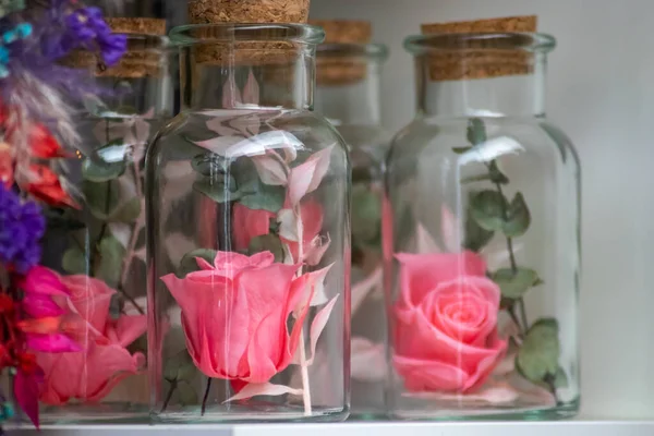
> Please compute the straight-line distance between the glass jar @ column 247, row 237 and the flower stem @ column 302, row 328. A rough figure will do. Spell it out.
Four centimetres
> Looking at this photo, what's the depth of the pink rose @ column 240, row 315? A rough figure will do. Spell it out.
Forty-nine centimetres
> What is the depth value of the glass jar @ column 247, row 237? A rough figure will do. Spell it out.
Fifty centimetres
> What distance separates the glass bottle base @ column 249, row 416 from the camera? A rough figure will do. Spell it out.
Forty-nine centimetres
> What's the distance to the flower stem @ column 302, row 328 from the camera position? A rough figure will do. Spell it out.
Fifty centimetres
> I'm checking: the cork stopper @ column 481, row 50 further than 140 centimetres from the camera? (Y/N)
N
